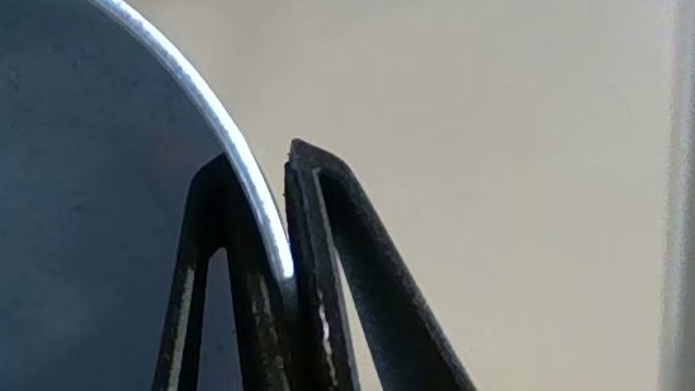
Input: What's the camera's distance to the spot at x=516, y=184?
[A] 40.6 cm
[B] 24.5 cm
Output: [B]
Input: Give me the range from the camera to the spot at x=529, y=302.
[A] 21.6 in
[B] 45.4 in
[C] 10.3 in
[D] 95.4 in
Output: [C]
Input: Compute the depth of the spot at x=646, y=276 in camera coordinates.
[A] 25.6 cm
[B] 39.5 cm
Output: [A]
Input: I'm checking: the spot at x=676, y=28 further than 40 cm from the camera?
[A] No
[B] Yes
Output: [A]
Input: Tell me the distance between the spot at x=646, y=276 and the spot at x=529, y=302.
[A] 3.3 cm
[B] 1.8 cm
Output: [A]
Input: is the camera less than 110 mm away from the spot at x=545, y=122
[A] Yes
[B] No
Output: [B]
